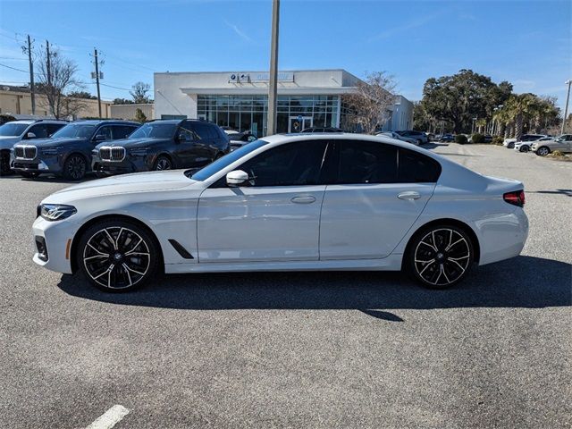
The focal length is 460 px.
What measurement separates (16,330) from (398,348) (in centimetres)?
312

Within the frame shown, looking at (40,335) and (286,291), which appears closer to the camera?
(40,335)

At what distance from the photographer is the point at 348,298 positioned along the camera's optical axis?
4664 millimetres

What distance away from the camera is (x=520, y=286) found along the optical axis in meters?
5.16

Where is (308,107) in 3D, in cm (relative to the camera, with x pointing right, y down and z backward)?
(220, -1032, -4469)

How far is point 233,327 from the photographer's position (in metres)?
3.96

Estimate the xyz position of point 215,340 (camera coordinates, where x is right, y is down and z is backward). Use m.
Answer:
(-0.57, 1.01, -3.73)

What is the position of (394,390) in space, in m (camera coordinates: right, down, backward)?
(0.73, 1.18, -3.10)

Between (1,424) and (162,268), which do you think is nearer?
(1,424)

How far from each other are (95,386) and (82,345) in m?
0.64

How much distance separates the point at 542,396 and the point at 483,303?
163 centimetres

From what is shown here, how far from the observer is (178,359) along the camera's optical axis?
342cm

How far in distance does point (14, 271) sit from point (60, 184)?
28.5ft

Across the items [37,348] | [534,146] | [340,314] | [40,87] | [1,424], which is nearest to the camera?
[1,424]

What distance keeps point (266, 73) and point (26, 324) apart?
44913mm

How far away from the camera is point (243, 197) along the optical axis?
4543 mm

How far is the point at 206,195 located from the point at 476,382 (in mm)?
2843

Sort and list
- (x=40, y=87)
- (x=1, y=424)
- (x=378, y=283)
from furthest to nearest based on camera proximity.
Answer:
(x=40, y=87), (x=378, y=283), (x=1, y=424)

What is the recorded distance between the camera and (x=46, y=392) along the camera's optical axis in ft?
9.76

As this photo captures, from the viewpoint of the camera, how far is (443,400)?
2.99 meters

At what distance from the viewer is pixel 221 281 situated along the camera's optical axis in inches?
198

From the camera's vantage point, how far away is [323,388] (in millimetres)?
3096

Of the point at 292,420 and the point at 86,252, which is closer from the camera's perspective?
the point at 292,420
